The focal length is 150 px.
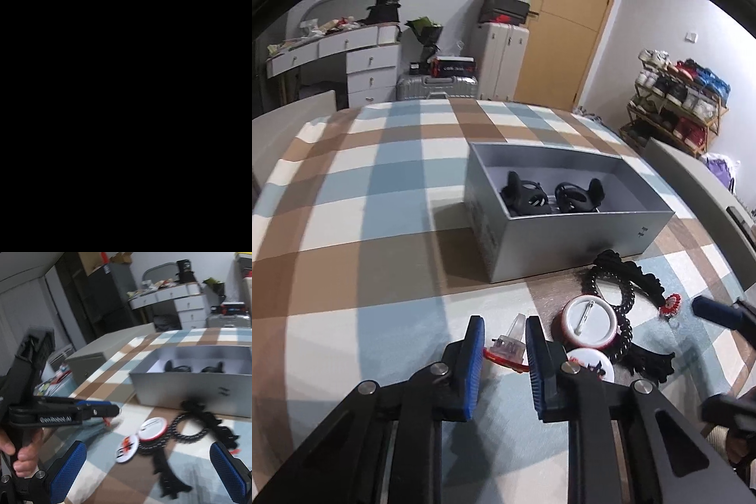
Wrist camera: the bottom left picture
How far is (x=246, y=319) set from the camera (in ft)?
3.128

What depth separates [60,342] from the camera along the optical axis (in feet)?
10.507

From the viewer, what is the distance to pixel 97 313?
2373mm

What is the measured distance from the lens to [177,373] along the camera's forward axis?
17.5 centimetres

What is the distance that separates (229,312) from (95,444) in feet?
4.938

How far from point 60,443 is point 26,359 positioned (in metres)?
0.190

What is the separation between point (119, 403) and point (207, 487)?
0.716 ft

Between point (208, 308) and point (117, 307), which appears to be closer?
point (208, 308)

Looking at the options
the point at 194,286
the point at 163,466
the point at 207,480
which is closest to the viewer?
the point at 207,480

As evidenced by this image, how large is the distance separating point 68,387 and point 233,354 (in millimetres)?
920

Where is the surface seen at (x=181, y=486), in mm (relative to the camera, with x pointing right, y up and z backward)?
(49, -100, -102)

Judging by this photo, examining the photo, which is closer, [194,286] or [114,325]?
[194,286]

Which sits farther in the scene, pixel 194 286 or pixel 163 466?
pixel 194 286

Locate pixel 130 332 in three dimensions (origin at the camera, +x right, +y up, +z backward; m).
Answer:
(0.018, 0.224, -0.701)

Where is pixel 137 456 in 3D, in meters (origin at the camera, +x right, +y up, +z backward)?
(0.013, -0.097, -0.167)

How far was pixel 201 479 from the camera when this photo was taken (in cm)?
10.6

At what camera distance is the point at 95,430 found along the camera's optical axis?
0.243 metres

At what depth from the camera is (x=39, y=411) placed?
122 millimetres

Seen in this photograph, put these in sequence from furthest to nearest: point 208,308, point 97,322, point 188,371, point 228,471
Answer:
1. point 97,322
2. point 208,308
3. point 188,371
4. point 228,471

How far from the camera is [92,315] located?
8.111 feet

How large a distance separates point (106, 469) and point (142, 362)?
178mm

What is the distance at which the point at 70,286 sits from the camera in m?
2.315

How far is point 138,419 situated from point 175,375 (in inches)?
3.70
